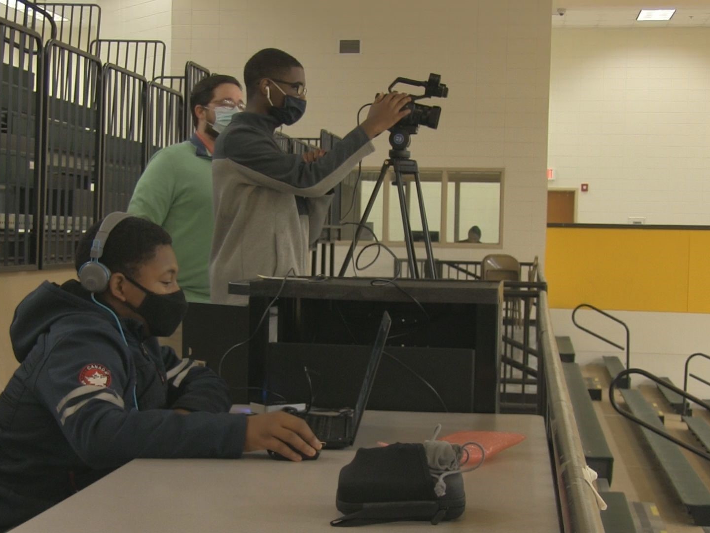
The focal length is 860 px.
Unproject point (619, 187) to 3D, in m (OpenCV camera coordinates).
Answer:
(4.21, -1.26, 13.87)

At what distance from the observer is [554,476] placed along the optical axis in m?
1.76

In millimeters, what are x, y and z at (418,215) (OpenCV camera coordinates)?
(754, -603, 10309)

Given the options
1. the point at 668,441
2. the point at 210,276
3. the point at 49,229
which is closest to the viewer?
the point at 210,276

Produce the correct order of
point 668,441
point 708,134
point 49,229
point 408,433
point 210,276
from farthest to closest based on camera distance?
point 708,134
point 668,441
point 49,229
point 210,276
point 408,433

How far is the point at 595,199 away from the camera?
13944mm

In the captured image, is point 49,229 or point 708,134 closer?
point 49,229

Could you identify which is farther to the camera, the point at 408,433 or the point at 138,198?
the point at 138,198

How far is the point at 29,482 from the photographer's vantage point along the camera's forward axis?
1477 millimetres

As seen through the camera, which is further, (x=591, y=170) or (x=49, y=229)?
(x=591, y=170)

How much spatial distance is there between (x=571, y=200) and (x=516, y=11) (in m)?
4.89

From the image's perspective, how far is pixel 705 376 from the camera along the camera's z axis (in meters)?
9.80

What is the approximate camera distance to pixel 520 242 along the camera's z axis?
10062 mm

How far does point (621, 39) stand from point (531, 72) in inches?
186

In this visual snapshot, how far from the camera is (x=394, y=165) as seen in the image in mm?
2967

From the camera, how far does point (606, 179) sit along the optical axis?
45.6ft

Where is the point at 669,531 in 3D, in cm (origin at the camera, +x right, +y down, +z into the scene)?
(225, 190, 624)

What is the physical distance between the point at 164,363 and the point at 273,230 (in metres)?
0.54

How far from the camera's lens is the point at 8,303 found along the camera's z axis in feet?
11.5

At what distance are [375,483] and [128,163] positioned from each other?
399cm

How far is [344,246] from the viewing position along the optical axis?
10250mm

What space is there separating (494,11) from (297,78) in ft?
27.0

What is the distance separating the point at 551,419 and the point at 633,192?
42.9 feet
